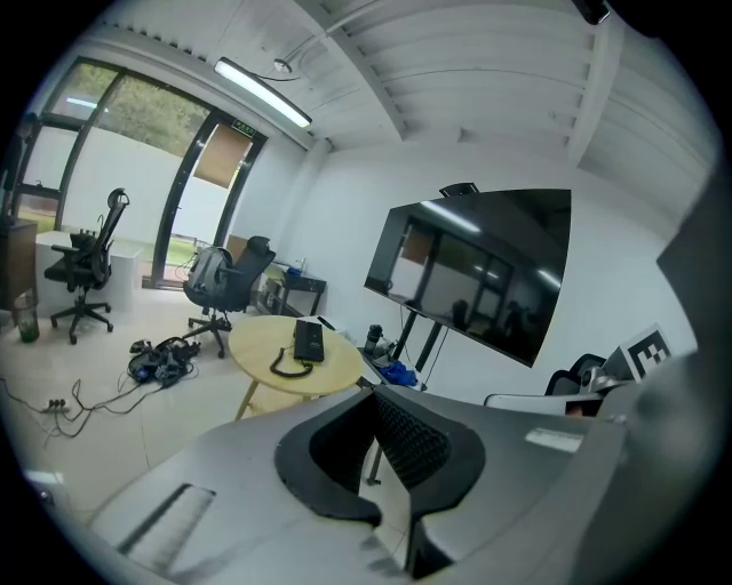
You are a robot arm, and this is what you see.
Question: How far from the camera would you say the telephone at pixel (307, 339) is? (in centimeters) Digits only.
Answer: 63.0

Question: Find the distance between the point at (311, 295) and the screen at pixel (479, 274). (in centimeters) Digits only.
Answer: 163.3

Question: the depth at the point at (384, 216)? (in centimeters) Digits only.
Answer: 153.2

